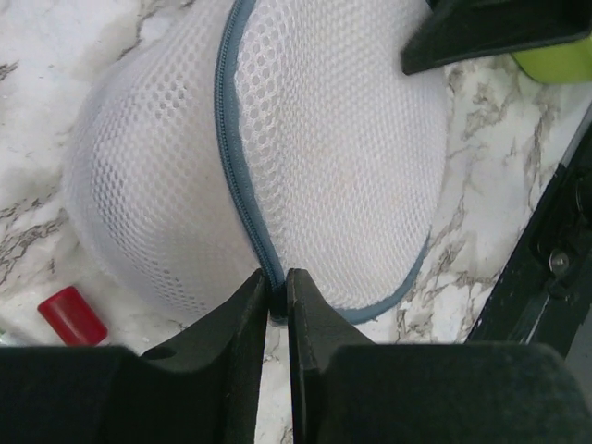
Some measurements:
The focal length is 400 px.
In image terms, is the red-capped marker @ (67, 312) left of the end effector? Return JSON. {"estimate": true}
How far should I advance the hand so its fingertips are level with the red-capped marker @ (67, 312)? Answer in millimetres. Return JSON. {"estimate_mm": 19}
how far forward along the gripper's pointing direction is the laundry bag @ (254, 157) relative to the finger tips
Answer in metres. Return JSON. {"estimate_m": 0.02}
